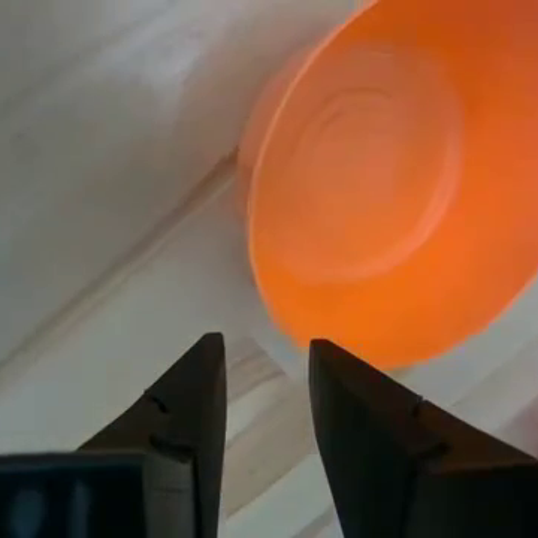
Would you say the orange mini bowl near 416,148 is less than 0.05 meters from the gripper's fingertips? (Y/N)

N

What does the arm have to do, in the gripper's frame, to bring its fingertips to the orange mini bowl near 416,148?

0.060 meters right, 0.037 meters up, 0.092 meters forward

